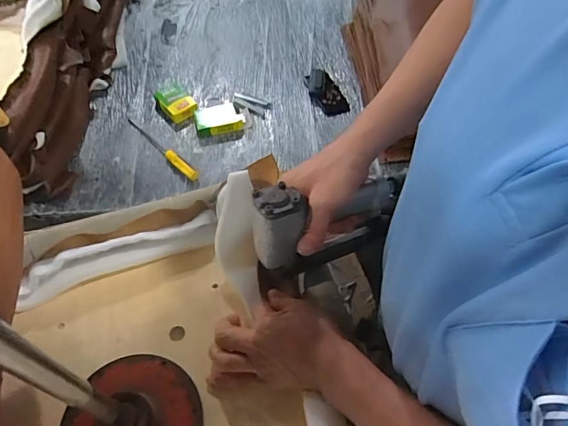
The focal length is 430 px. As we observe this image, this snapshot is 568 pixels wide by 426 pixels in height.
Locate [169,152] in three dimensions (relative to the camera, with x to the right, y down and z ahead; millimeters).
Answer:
(-293, -156, 1106)

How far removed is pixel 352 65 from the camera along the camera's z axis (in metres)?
1.31

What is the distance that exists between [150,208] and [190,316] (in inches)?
6.28

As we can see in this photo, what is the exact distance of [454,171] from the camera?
27.4cm

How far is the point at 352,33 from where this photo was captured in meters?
1.36

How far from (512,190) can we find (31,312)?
54.9cm

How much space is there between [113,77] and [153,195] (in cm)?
46.8

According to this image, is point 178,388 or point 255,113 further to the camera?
point 255,113

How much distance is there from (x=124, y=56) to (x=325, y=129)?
2.210 ft

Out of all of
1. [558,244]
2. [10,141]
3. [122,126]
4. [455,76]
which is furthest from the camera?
[122,126]

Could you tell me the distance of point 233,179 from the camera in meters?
0.54

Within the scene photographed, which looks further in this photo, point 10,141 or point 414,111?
point 10,141

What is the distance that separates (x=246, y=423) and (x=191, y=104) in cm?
91.4

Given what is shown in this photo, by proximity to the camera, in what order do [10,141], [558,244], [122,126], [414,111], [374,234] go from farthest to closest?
[122,126], [10,141], [374,234], [414,111], [558,244]

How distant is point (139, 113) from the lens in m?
1.22

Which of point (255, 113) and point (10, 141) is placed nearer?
point (10, 141)

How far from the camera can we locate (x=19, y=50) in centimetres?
98.1

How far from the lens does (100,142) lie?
115.0 cm

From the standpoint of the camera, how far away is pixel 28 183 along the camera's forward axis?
3.021 feet

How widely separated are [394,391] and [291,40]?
1247 mm

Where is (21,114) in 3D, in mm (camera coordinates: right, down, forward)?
(-541, -203, 890)

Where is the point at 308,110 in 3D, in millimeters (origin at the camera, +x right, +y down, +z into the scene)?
(69, -292, 1234)

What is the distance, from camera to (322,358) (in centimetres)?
43.2
